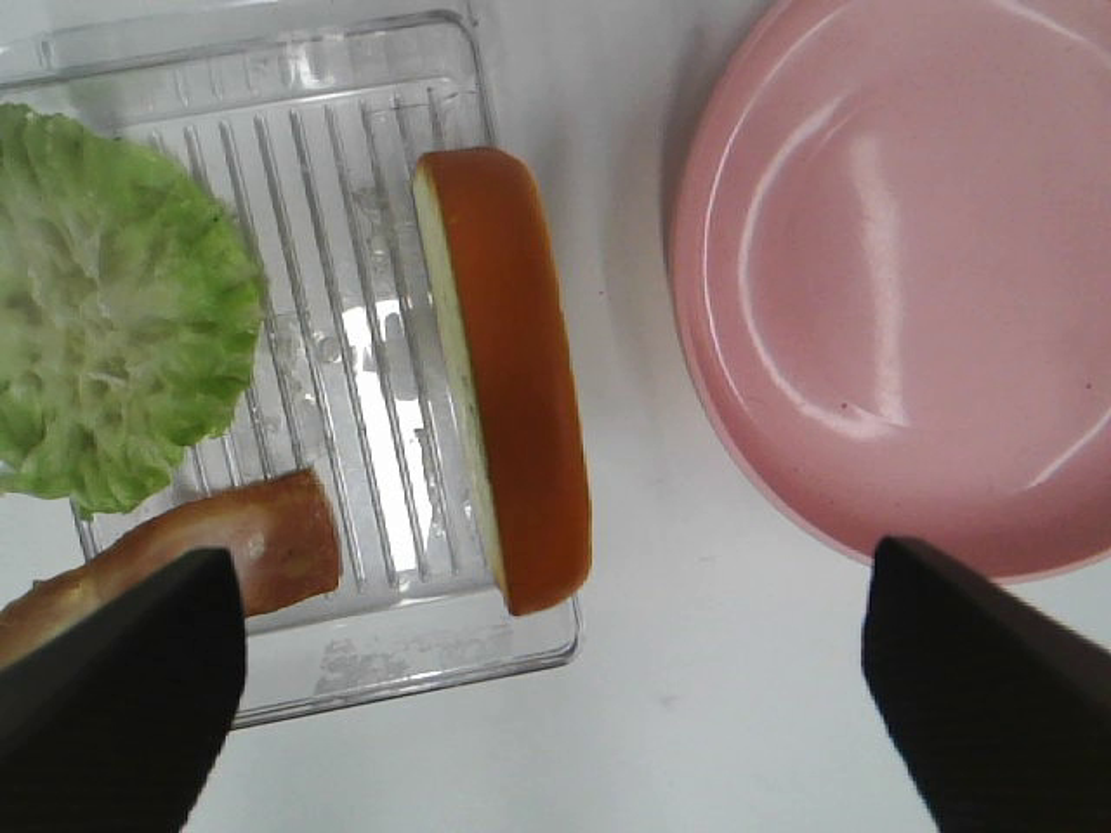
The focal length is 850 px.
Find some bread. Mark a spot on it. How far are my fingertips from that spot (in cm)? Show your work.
Where the fingertips would meet: pixel (551, 603), depth: about 12.1 cm
Bread: pixel (511, 443), depth: about 15.5 cm
Ahead = object depth - fingertip depth = 15.5 - 12.1 = 3.4 cm
Right of the fingertips: about -0.7 cm
Down from the fingertips: about -2.0 cm
Distance = sqrt(ahead^2 + right^2 + down^2) = sqrt(3.4^2 + (-0.7)^2 + (-2.0)^2) = 4.0 cm
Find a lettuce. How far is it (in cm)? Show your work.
Position in the image: (111, 328)
Edges: (131, 143), (131, 509)
Apparent span = 509 - 143 = 366 px
Actual span: about 11.2 cm
Distance = focal length * actual span / apparent span = 850 * 11.2 / 366 = 26.0 cm
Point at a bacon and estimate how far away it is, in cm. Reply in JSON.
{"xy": [287, 537], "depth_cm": 28.6}
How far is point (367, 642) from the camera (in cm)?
30.0
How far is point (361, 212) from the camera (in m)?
0.280
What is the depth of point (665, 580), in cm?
30.5
